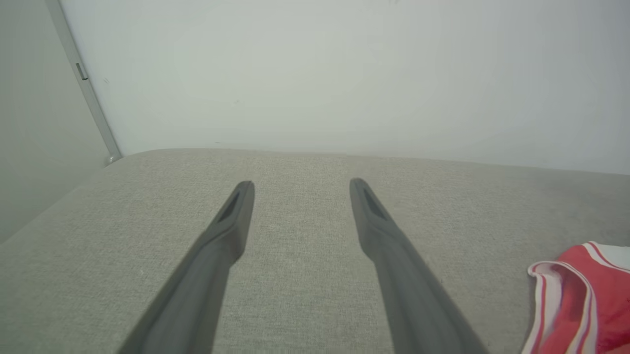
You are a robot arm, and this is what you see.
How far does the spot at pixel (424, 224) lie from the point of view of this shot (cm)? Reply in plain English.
Its depth is about 27.4 cm.
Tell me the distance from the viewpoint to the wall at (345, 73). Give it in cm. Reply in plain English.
Its depth is about 50.9 cm.
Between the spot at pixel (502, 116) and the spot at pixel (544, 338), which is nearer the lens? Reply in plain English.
The spot at pixel (544, 338), it seems.
